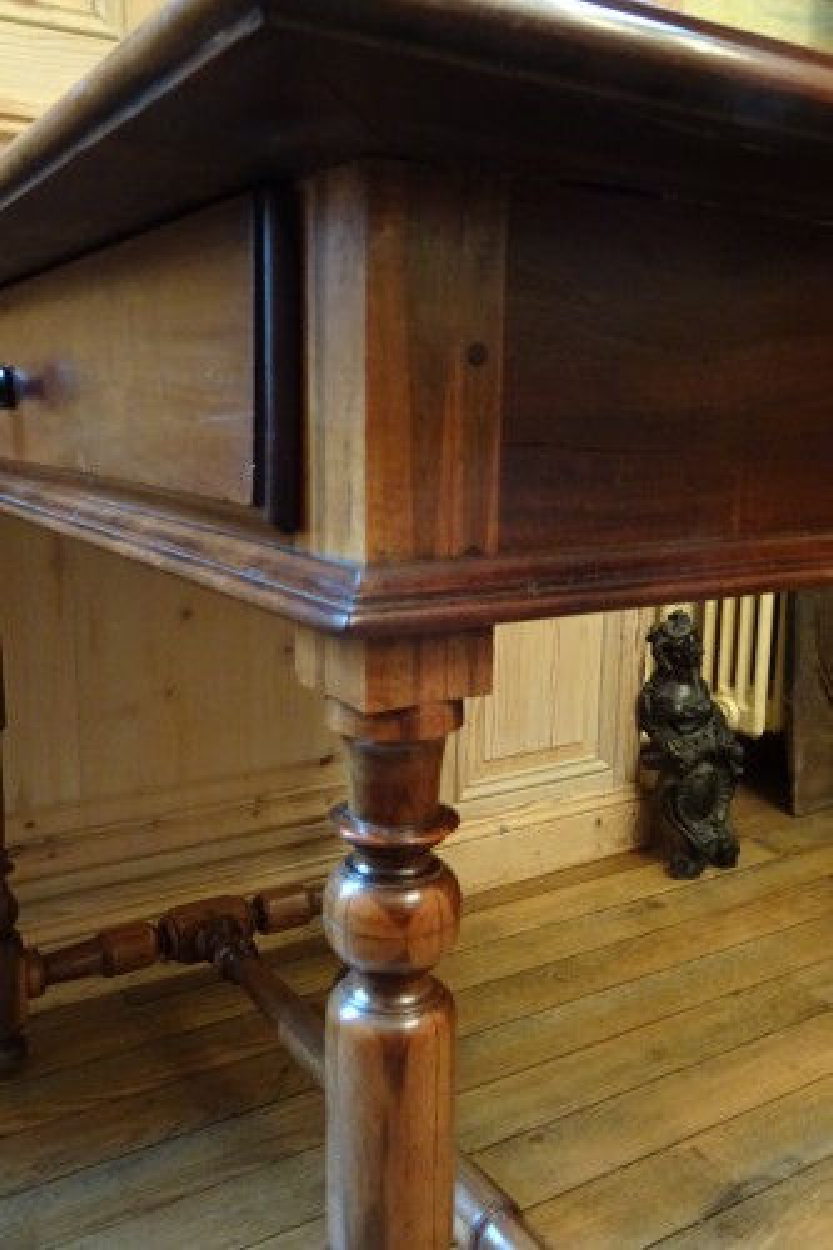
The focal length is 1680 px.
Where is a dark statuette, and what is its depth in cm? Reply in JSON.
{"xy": [689, 751], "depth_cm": 267.3}
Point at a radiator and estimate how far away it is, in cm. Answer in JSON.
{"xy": [744, 658], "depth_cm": 292.6}
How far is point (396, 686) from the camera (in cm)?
137.4
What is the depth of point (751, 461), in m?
1.458
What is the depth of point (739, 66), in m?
1.319
